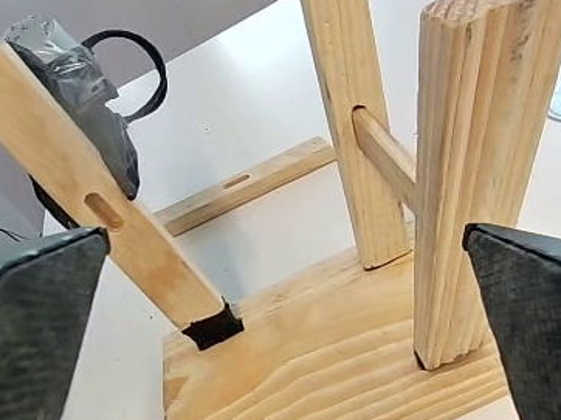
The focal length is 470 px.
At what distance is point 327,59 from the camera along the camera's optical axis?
0.277 metres

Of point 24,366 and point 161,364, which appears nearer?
point 24,366

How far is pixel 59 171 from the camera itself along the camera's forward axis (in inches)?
9.58

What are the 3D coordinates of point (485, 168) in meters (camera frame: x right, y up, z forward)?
(0.061, 0.012, 0.139)

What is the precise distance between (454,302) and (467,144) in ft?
0.306

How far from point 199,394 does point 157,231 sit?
0.382ft

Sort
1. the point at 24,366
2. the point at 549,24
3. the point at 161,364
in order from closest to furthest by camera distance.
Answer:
the point at 24,366, the point at 549,24, the point at 161,364

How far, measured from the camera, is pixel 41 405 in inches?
2.93

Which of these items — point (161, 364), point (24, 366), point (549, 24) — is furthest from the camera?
point (161, 364)

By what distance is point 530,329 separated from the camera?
0.076 m

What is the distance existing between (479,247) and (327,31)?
20.5 cm

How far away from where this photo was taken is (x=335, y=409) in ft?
0.861

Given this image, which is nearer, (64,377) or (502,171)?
(64,377)

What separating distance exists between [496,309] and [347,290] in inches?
9.62

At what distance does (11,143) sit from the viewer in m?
0.228

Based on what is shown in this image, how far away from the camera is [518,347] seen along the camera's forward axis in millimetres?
81

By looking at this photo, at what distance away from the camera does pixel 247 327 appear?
1.131 ft

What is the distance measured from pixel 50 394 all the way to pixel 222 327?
0.873 ft

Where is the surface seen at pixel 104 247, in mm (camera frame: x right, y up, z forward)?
(-38, -8, 102)

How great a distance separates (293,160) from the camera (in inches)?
20.41

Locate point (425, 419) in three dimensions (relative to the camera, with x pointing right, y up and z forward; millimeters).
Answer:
(78, -112, 250)

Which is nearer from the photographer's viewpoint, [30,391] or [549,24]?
[30,391]
